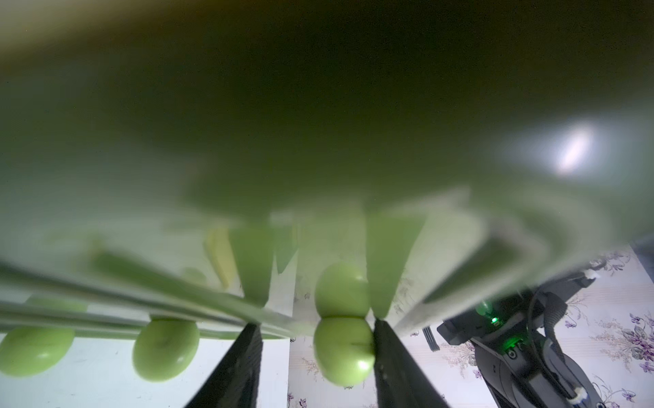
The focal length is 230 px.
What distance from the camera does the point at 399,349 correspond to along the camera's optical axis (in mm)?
77

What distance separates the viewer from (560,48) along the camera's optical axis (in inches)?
1.22

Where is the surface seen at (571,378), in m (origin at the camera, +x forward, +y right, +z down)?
(0.177, 0.192, 0.128)

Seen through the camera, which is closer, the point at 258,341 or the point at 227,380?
the point at 227,380

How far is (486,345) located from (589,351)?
2.173ft

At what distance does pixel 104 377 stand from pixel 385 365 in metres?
0.22

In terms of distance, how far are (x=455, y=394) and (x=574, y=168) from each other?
0.74 metres

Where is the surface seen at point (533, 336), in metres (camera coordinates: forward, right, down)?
(0.191, 0.176, 0.106)

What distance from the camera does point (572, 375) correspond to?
0.18 meters

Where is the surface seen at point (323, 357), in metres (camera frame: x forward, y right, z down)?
(0.088, 0.000, 0.056)

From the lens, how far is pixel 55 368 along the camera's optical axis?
5.72 inches

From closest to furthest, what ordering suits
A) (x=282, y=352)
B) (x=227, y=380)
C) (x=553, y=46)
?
1. (x=553, y=46)
2. (x=227, y=380)
3. (x=282, y=352)

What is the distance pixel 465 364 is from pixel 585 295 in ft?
1.23

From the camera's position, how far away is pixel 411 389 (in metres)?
0.06

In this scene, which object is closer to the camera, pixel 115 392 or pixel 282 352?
pixel 115 392

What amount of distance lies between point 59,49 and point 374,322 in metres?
0.12

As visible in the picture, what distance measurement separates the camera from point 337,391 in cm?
58.6

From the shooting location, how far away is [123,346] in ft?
0.61

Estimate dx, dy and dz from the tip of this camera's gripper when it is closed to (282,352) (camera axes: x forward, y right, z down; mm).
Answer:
(422, -91, 270)

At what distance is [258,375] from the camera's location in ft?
0.23

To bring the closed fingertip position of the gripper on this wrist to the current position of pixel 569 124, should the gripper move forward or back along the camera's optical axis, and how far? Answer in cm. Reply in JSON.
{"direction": "back", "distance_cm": 5.8}

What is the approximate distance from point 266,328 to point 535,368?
0.737 ft

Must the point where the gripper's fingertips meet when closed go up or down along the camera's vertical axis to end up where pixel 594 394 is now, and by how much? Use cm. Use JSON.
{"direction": "down", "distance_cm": 8.8}

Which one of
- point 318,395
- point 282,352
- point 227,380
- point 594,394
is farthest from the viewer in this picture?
point 318,395

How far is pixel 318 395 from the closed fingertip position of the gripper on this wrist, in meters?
0.64

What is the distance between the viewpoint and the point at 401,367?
2.76 inches

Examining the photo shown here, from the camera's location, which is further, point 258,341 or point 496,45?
point 258,341
